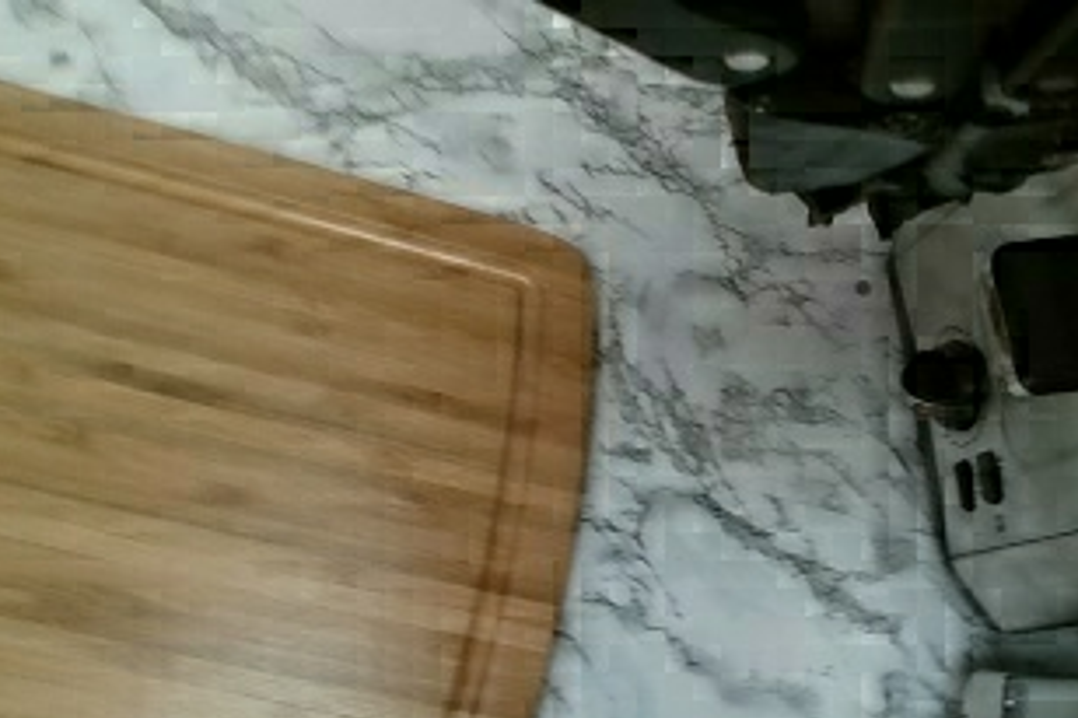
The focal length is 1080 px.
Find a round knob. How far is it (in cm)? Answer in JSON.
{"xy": [946, 369], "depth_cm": 34.1}
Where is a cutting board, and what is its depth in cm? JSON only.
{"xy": [250, 355], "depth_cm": 34.1}
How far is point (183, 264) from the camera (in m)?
0.344
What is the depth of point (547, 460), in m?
0.350
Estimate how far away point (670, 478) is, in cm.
37.6
